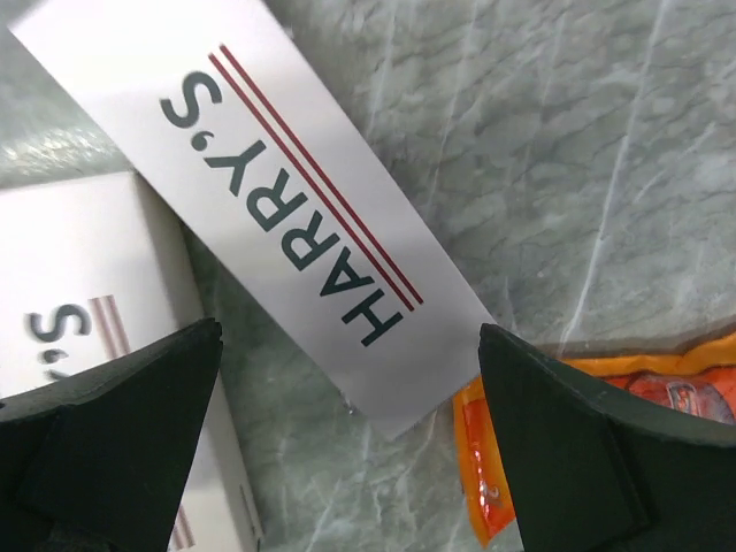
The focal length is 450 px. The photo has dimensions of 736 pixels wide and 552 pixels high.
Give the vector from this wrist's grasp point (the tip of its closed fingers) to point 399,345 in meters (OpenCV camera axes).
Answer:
(0.017, 0.004, 0.000)

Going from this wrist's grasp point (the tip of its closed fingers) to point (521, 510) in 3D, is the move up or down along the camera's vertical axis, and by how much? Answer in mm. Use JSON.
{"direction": "down", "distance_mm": 38}

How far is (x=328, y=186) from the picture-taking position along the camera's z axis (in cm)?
13.5

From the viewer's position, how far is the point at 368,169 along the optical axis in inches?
5.33

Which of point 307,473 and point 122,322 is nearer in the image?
point 122,322

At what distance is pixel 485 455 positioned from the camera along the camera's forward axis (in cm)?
18.2

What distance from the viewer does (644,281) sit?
0.202 metres

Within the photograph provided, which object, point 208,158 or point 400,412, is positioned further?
point 400,412

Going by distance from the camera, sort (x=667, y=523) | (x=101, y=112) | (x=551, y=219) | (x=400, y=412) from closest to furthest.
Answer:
1. (x=667, y=523)
2. (x=101, y=112)
3. (x=400, y=412)
4. (x=551, y=219)

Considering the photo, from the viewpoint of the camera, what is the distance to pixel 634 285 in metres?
0.201

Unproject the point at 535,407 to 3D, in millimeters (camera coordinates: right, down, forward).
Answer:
(37, 28, 99)

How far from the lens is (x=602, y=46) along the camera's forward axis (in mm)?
172

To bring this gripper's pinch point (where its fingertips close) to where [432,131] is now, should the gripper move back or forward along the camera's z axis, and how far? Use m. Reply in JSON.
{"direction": "forward", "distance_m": 0.020}

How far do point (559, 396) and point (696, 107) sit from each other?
16.8 centimetres

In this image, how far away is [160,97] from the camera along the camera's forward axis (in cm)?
12.1

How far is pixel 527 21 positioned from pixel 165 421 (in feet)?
0.585

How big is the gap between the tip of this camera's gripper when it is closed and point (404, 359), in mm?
21

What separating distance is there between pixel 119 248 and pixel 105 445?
0.064 meters

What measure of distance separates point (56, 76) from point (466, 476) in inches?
7.63

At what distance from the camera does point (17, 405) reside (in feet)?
0.254

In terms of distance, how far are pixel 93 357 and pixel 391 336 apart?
9.3 cm

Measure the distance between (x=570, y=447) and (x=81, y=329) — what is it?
13.4 cm

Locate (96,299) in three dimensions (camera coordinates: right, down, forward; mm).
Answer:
(-80, 6, 132)

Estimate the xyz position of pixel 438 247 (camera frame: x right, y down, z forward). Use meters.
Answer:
(0.023, -0.010, 0.143)

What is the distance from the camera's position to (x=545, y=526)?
9.4 cm

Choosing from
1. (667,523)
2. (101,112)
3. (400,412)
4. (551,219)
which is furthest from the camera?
(551,219)
